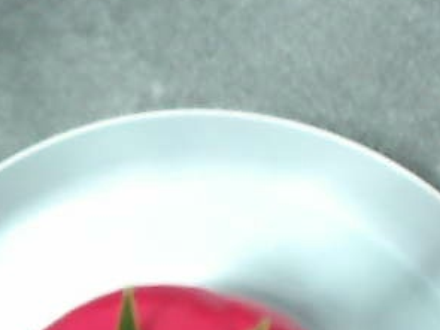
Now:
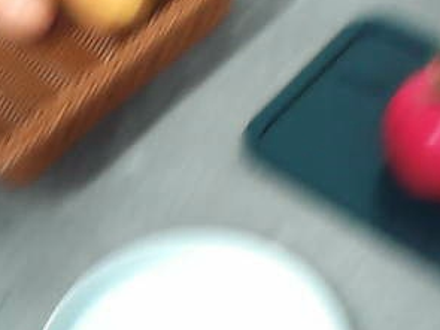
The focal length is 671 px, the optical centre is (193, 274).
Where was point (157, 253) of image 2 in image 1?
[168, 137]
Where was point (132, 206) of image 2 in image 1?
out of view
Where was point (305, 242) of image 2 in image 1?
out of view
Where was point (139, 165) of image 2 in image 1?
out of view
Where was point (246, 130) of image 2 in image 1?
out of view
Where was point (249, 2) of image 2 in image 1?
out of view
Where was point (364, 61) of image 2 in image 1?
out of view
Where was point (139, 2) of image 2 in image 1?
out of view
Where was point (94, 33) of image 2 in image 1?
out of view
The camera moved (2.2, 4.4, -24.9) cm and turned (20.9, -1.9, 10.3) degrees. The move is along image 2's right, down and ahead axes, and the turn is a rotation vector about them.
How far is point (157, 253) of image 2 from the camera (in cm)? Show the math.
Same point in image 1: (168, 137)
Lens distortion: small
Corrected for the turn = (168, 137) rotated by (-20.9, 1.9, -10.3) degrees = (189, 388)
Parallax in y = 388 - 253 = 135 px
Pixels from centre = 388 - 274 = 114 px
Depth = (focal length · move down - pixels from centre · move ahead) / parallax = (671 · 4.4 - 114 · (-24.9)) / 135 = (2952.4 - (-2838.6)) / 135 = 5791 / 135 = 42.9 cm
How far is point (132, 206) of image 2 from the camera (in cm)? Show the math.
Same point in image 1: out of view, so can't triangulate
Depth ≈ 46.2 cm
